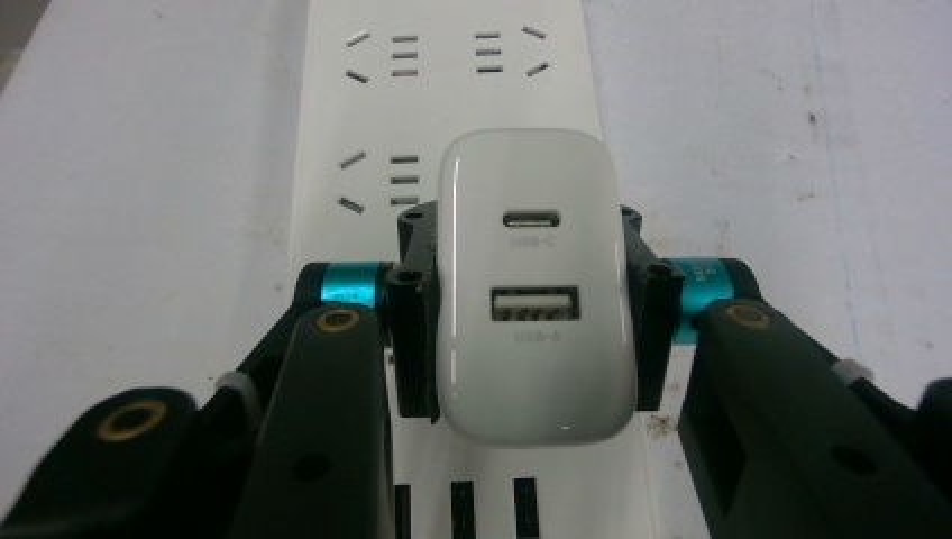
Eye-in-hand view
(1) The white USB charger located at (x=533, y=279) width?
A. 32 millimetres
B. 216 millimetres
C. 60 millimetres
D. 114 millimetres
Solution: A.
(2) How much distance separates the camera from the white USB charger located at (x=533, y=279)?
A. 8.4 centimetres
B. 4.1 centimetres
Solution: A.
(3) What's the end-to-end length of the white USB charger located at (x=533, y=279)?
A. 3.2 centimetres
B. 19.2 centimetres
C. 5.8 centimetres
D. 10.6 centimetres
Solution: C.
